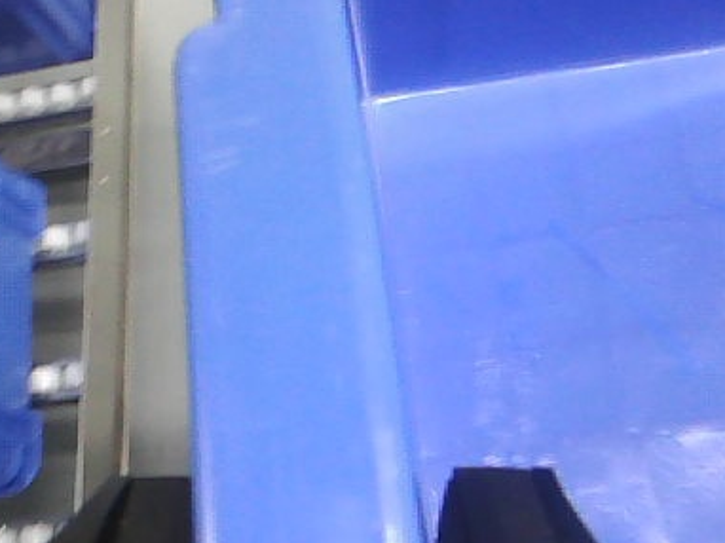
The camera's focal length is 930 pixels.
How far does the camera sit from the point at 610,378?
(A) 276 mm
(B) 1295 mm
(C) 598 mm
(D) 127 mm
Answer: (A)
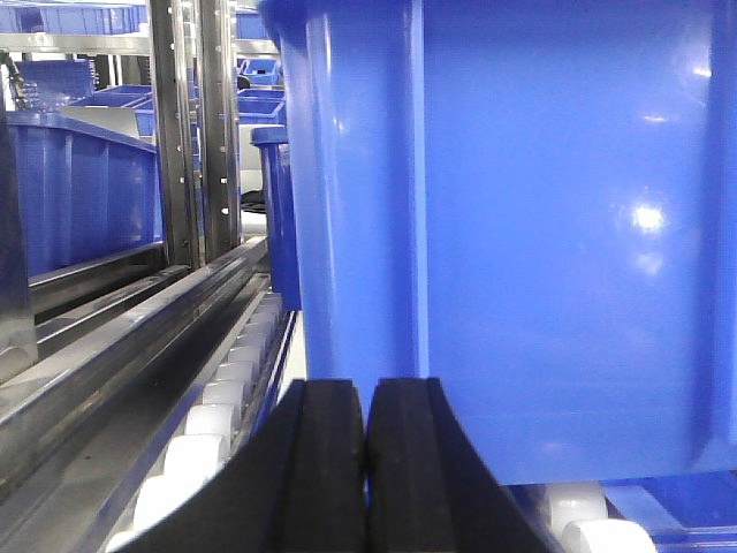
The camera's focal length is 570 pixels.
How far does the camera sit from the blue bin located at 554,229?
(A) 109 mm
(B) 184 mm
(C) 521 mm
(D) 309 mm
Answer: (B)
